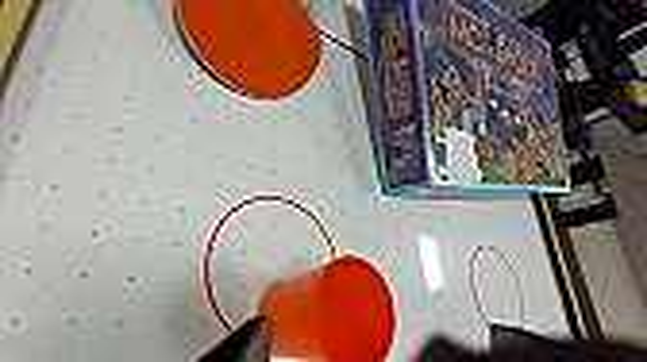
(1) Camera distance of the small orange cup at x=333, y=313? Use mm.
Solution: 255
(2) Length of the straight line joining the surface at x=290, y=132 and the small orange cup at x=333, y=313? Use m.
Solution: 0.163
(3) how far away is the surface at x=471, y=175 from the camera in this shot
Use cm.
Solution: 37.4
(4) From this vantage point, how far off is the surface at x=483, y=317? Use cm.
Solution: 41.1
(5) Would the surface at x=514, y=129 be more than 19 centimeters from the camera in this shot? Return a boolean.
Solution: True
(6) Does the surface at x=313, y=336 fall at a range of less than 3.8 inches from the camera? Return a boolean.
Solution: False
